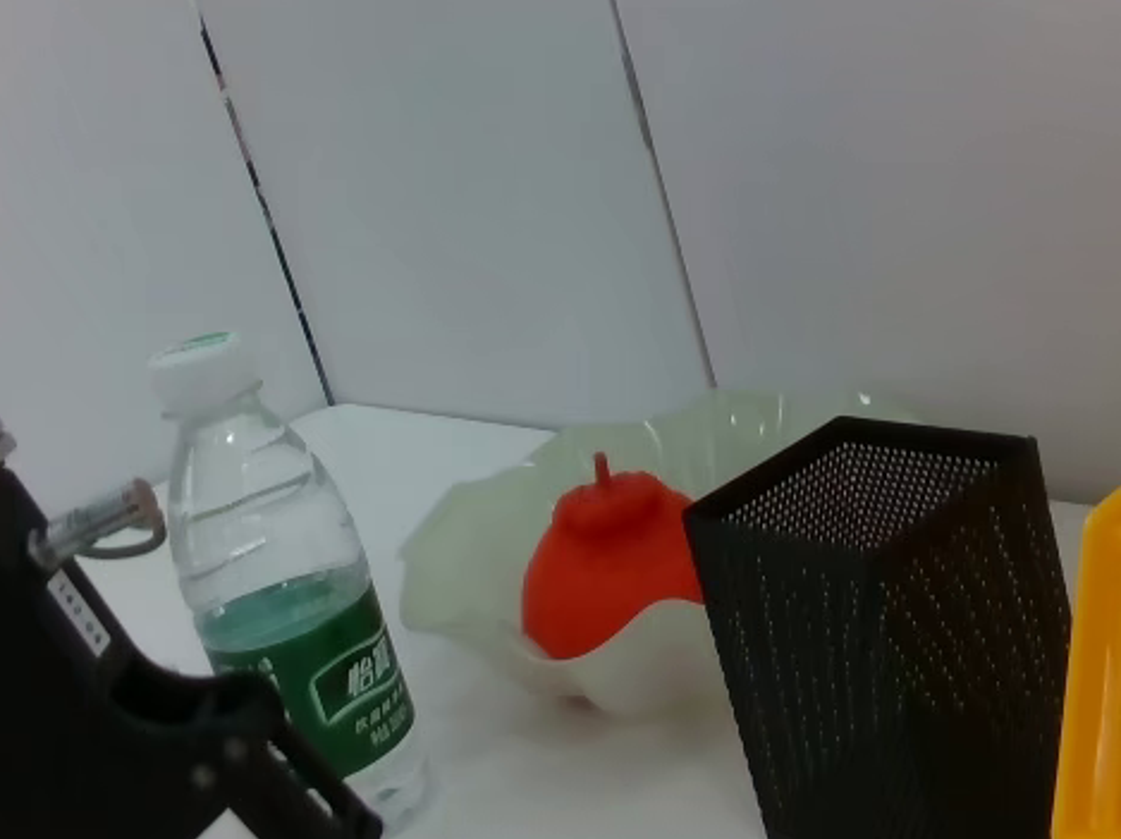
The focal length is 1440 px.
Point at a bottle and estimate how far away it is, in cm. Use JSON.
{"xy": [276, 589], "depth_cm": 47.2}
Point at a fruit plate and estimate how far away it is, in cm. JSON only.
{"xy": [467, 553], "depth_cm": 60.3}
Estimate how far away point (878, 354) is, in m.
0.649
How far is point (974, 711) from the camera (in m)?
0.381
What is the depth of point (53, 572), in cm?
34.3
